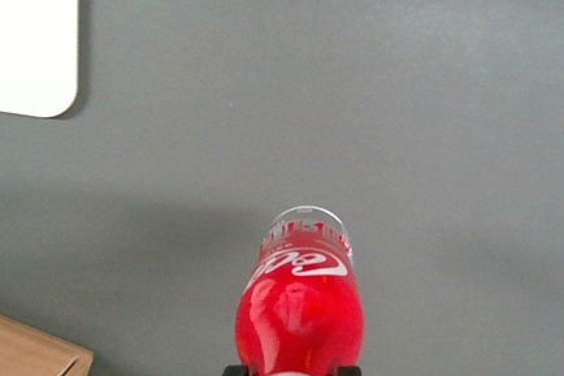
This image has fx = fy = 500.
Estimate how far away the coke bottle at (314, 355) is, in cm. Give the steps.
Physical span ≈ 4.1 cm
Opposite edges: (239, 355), (358, 355)
Apparent span = 358 − 239 = 119 px
Distance = focal length × physical span / apparent span = 500 × 4.1 / 119 = 17.2 cm
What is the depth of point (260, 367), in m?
0.150
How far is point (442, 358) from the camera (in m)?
0.595
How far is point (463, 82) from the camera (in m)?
0.507
